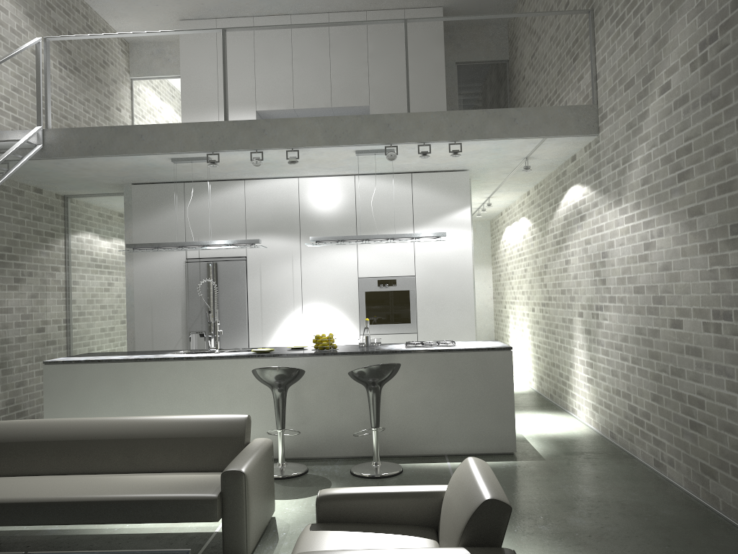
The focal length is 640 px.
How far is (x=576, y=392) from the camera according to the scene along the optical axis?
7378 mm

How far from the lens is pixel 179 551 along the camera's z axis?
10.3 ft

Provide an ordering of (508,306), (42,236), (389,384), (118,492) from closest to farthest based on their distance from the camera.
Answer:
1. (118,492)
2. (389,384)
3. (42,236)
4. (508,306)

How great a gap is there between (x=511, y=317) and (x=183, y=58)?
7.02 meters

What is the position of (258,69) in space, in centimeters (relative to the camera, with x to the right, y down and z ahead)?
(-175, -329, 1013)

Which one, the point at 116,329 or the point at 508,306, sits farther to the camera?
the point at 508,306

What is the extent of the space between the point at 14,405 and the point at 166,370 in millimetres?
2691

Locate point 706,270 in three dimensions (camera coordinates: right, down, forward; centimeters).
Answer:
(223, -4, 422)

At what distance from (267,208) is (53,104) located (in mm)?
3325

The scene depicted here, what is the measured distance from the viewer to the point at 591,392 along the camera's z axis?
683cm

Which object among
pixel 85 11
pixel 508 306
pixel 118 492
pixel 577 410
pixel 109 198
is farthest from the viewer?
pixel 508 306

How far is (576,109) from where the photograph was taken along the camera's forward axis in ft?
20.7

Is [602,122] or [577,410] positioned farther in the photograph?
[577,410]

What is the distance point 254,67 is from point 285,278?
162 inches

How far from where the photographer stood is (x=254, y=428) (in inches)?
234

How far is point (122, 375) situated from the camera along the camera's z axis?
600 cm

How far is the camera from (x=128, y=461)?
4.21 m

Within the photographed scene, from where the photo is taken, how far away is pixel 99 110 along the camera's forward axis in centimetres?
982

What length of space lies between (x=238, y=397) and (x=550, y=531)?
3.12 metres

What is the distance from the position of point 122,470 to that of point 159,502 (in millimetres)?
802

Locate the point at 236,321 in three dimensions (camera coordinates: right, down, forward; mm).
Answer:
(-1632, 544, 7845)

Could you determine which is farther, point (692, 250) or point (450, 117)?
point (450, 117)

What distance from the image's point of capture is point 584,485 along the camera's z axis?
4.83 m
